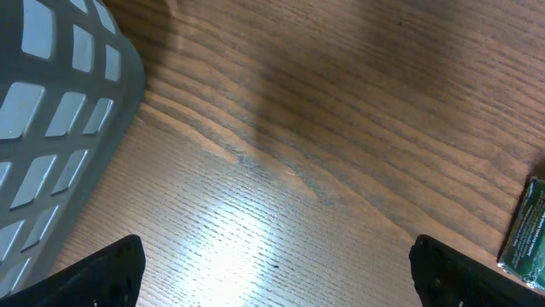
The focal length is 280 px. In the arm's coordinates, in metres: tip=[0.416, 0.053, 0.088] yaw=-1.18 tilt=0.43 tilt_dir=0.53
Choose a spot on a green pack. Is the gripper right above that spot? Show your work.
Green pack: at (521, 263)
Spot straight below the gripper: (282, 198)
Gap right in the picture ≈ 0.151 m
Gap up in the picture ≈ -0.034 m
Picture right, in the arm's axes = (cos(yaw), sin(yaw)) = (cos(-1.18), sin(-1.18)) = (0.381, -0.925)
Picture up, in the arm's axes = (-sin(yaw), cos(yaw)) = (0.925, 0.381)
Move = gap right · picture right + gap up · picture up = 0.151 · (0.381, -0.925) + (-0.034) · (0.925, 0.381) = (0.026, -0.153) m
Goal = tip + move = (0.416, 0.053) + (0.026, -0.153) = (0.442, -0.100) m
Distance to move = √(0.026² + (-0.153)²) = 0.155 m
Lined up (within 0.02 m)? 0.155 ≥ 0.02, so no
